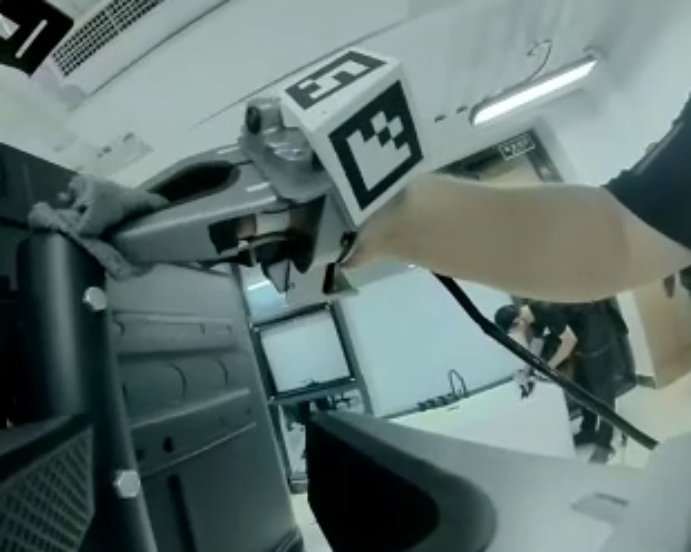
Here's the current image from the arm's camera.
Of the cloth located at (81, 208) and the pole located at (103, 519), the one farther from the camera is the cloth.
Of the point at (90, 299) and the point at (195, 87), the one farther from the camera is the point at (195, 87).
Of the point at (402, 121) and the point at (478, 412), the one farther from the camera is the point at (478, 412).
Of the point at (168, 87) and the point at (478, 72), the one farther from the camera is the point at (478, 72).
